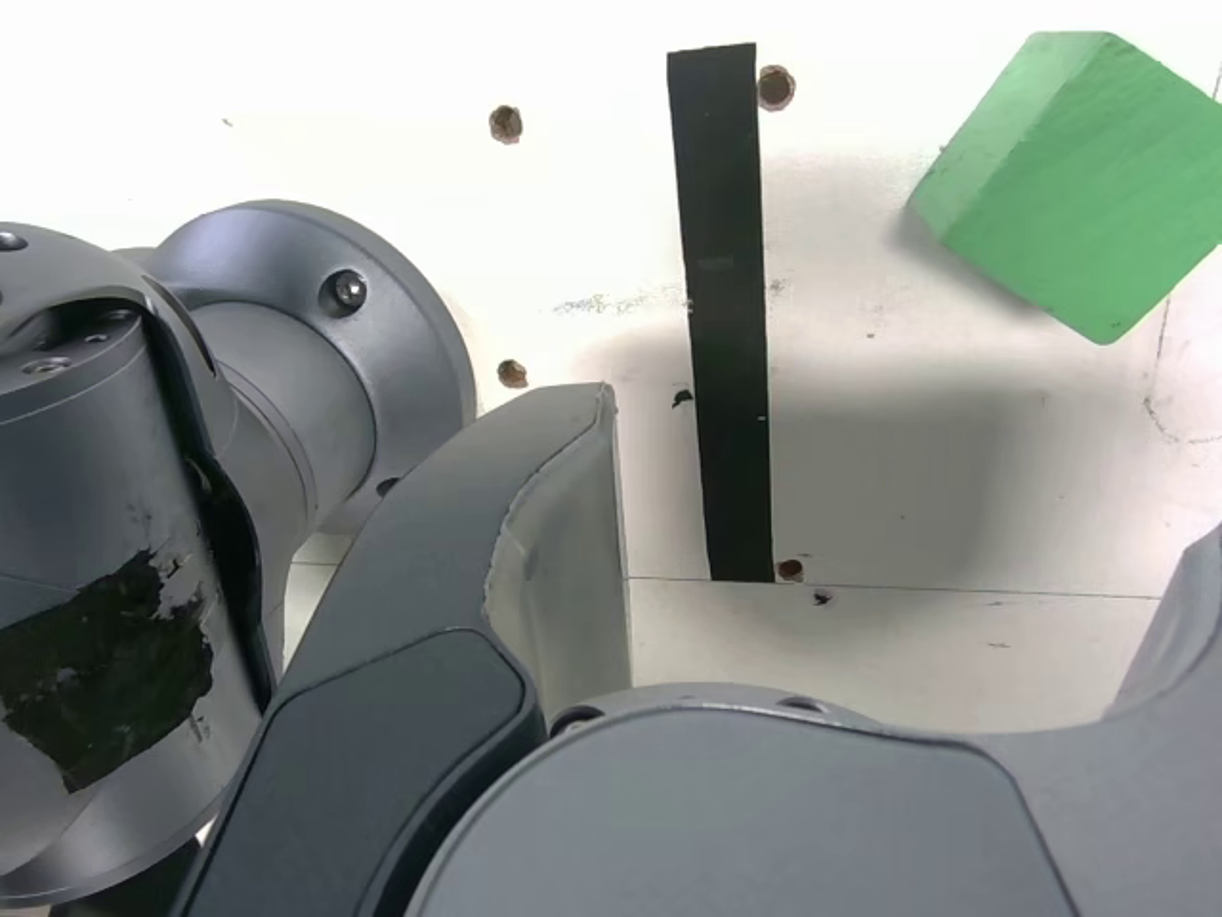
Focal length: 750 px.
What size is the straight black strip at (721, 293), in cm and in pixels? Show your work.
Actual size ~ 14.8 cm
Edges: (711, 48), (733, 578)
Size in the image = sqrt((733 - 711)**2 + (578 - 48)**2) = 530 px
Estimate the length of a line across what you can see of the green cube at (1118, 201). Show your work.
Actual size ~ 5.3 cm
Edges: (981, 101), (1200, 261)
Size in the image = sqrt((1200 - 981)**2 + (261 - 101)**2) = 271 px
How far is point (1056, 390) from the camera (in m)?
0.186
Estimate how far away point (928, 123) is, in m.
0.164
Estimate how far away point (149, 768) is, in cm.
14.1
